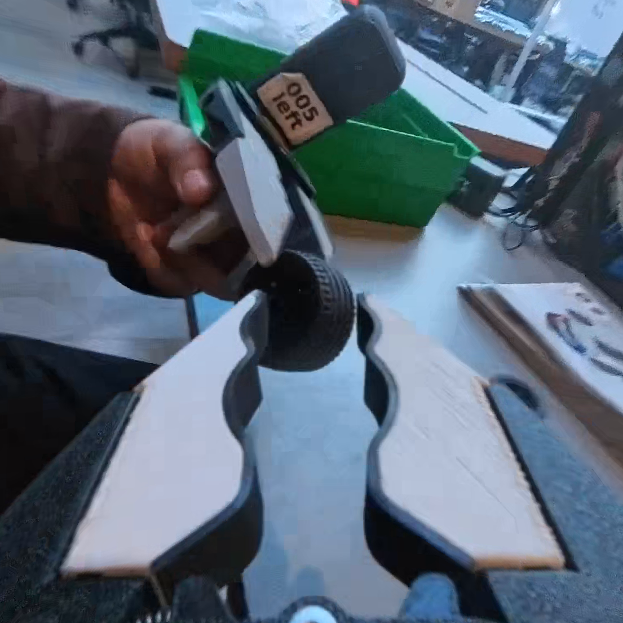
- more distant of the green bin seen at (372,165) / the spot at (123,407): the green bin seen at (372,165)
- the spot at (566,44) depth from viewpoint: 2980 millimeters
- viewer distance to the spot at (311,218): 217 millimeters
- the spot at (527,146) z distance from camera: 776 millimeters
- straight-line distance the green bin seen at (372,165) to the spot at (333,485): 340 millimeters
